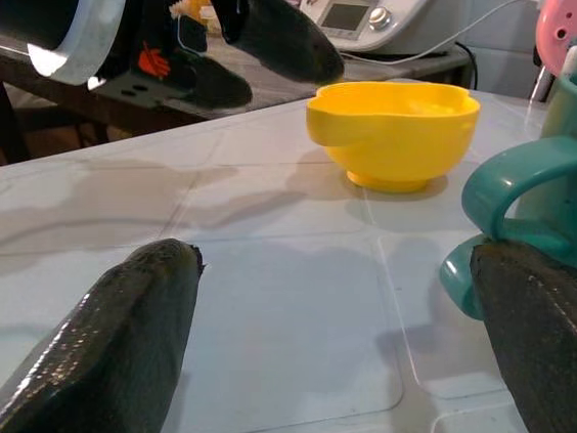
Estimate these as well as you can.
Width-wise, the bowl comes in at 10.0 cm.
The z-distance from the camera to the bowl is 23.9 cm.
